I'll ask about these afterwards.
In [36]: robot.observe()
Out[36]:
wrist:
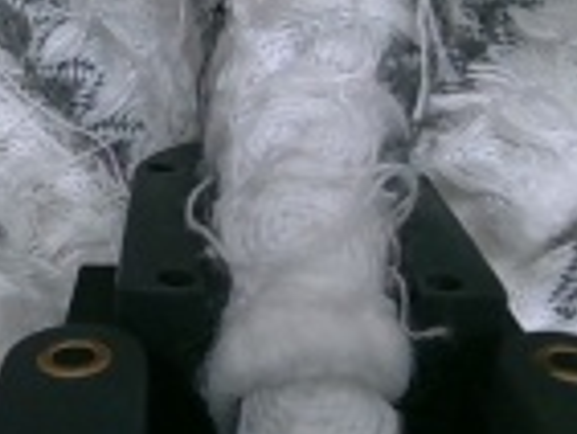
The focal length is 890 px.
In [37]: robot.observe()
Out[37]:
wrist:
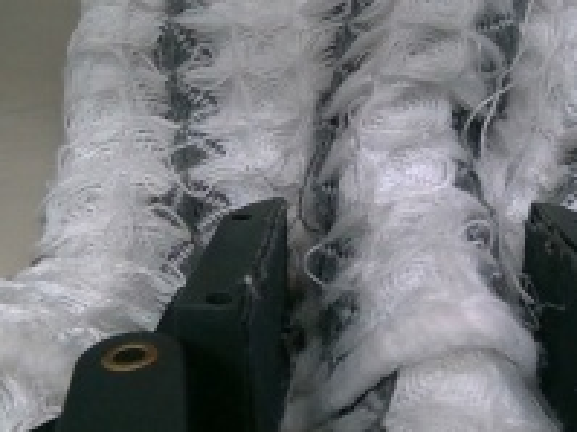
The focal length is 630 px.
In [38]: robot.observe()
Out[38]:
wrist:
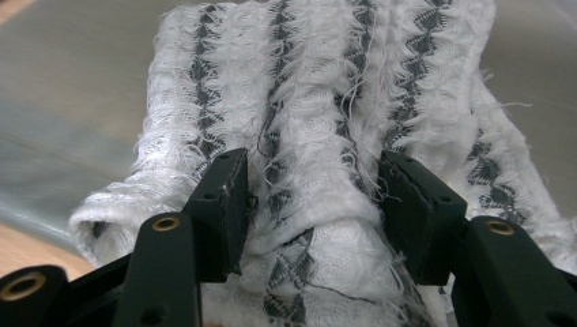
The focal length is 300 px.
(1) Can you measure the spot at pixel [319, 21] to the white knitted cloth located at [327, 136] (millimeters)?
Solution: 47
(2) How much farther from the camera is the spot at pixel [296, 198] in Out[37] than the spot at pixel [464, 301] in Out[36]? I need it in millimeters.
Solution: 25
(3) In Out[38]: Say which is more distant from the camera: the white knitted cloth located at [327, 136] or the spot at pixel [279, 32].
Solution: spot at pixel [279, 32]
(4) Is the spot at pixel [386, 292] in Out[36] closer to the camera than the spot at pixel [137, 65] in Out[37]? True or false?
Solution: True
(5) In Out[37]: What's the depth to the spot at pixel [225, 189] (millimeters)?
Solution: 104
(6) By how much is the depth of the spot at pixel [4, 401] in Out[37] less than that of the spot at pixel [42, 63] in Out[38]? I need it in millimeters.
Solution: 42
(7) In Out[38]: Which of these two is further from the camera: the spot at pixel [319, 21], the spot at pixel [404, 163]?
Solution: spot at pixel [319, 21]
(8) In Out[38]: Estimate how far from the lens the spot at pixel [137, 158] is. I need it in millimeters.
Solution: 100
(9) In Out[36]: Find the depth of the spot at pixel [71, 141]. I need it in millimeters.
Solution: 94
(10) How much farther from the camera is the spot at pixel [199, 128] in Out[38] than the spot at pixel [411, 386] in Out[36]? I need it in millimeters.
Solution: 26
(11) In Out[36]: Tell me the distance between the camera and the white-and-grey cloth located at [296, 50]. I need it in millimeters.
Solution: 85
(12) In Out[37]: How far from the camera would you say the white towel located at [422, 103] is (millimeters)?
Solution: 99
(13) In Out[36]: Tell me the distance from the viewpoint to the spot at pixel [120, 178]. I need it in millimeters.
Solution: 93
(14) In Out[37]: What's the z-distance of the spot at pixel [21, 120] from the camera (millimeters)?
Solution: 137
